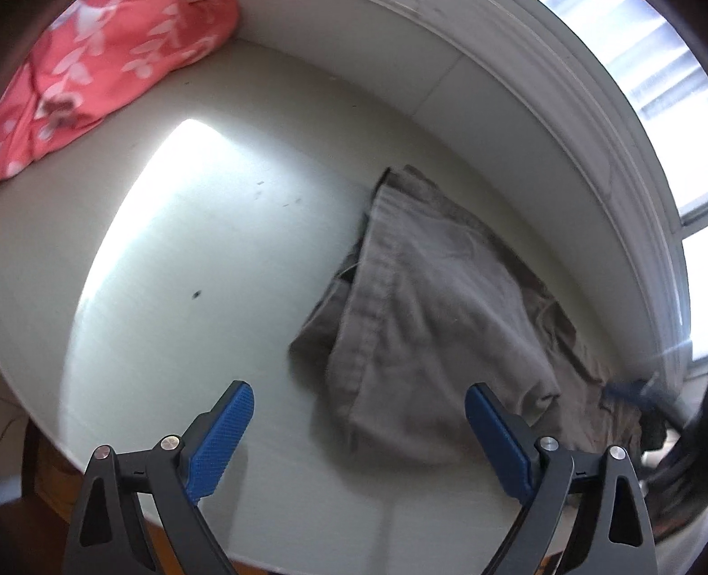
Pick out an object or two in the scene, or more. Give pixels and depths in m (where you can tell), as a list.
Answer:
- table (228, 246): 0.155 m
- white wall (511, 143): 0.253 m
- pants (435, 318): 0.149 m
- bright window (646, 76)

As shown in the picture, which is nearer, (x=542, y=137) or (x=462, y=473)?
(x=462, y=473)

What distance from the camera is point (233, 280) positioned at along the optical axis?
0.150 m

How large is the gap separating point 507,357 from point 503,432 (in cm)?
9.4

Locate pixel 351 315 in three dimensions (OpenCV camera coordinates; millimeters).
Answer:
(-1, 14, 139)

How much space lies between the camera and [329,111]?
0.235m

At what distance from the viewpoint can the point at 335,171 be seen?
0.209 metres

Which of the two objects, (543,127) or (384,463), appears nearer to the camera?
(384,463)

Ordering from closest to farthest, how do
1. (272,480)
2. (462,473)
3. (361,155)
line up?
(272,480)
(462,473)
(361,155)

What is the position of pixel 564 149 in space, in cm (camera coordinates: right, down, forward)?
(24.3, -16.5, 22.4)

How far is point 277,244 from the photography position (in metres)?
0.169

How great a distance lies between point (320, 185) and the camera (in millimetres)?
198

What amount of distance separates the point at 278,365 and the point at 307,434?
0.042 meters

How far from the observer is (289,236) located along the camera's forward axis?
174 mm

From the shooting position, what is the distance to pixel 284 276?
164 mm

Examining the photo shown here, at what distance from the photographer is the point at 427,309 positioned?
0.487 feet

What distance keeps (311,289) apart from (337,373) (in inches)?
2.26

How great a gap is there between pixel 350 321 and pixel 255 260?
7.0cm
